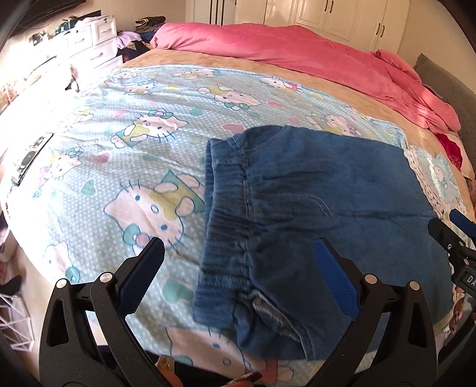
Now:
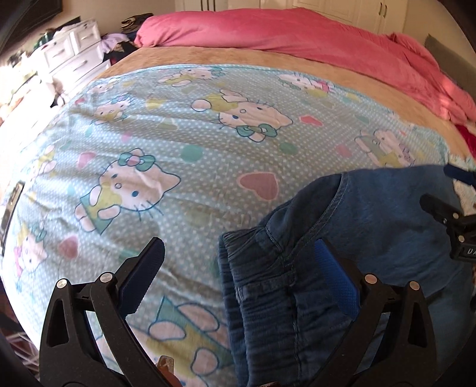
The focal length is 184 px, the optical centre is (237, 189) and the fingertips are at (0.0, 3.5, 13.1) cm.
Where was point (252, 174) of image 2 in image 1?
[230, 124]
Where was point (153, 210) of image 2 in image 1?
[169, 137]
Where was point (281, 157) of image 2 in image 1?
[248, 118]
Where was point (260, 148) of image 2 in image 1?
[236, 113]
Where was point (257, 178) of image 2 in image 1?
[232, 126]
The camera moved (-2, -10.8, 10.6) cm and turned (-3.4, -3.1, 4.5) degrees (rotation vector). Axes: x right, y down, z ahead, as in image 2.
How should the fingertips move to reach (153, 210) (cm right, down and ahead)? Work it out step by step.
In image 1: (169, 137)
Lens distortion: too large to triangulate
Depth ~ 15.1 cm
Right of the camera ~ -7.5 cm
Down from the camera ~ 1.8 cm
Offset = (right, down, depth) - fingertips = (-7.5, 1.8, 15.1) - (0.0, 3.5, 13.1) = (-7.5, -1.7, 2.0) cm
Would the fingertips close on that exact spot? no
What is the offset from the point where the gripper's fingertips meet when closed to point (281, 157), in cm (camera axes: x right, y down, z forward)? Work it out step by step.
In image 1: (248, 118)
Lens distortion: too large to triangulate
Depth ~ 18.4 cm
Right of the camera = (x - centre x) * depth / focal length = (281 - 237) * 18.4 / 184 = 4.4 cm
Down from the camera = (y - centre y) * depth / focal length = (157 - 189) * 18.4 / 184 = -3.2 cm
Offset = (right, down, depth) - fingertips = (4.4, -3.2, 18.4) - (0.0, 3.5, 13.1) = (4.4, -6.7, 5.3) cm
Would the fingertips close on that exact spot? no
